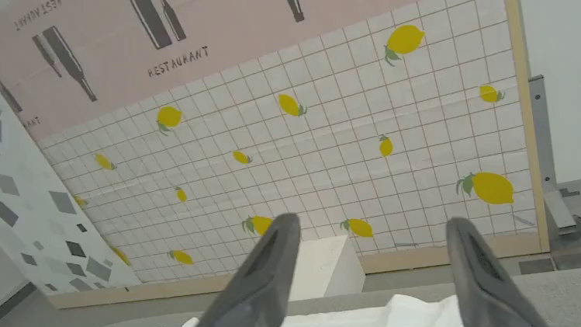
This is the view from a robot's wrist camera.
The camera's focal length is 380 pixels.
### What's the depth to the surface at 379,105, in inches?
31.3 in

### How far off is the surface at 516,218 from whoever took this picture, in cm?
77.9 cm

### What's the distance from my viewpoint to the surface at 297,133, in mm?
902 mm

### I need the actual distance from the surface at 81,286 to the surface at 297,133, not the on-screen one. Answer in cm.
113.9 cm

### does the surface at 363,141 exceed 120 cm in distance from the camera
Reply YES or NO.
NO

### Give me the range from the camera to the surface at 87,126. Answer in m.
1.125 m

